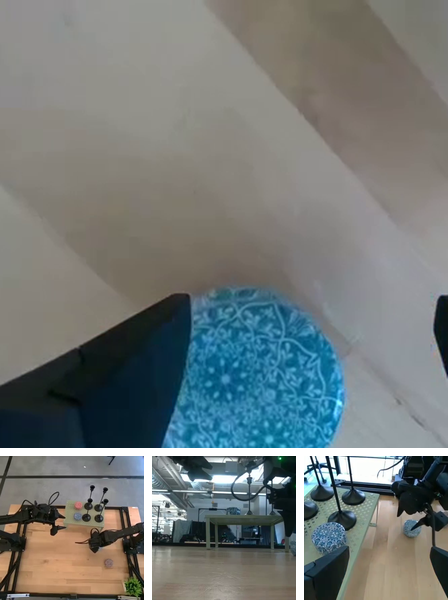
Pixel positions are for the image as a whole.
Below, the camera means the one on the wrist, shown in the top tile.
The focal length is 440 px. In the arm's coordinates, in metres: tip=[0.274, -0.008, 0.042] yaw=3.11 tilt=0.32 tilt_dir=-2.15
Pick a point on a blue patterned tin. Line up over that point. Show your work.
Blue patterned tin: pixel (259, 384)
Spot straight below the gripper: (280, 276)
Error right in the image ≈ -0.014 m
Error up in the image ≈ -0.019 m
Image right, in the arm's axes = (cos(yaw), sin(yaw)) = (cos(3.11), sin(3.11)) = (-1.000, 0.032)
Image up, in the arm's axes = (-sin(yaw), cos(yaw)) = (-0.032, -1.000)
Move = error right × image right + error up × image up = -0.014 × (-1.000, 0.032) + (-0.019) × (-0.032, -1.000) = (0.015, 0.019) m
New position = tip + move = (0.274, -0.008) + (0.015, 0.019) = (0.289, 0.011) m
Distance to move = √(0.015² + 0.019²) = 0.024 m
Lined up to begin with (within 0.02 m)? 0.024 ≥ 0.02, so no
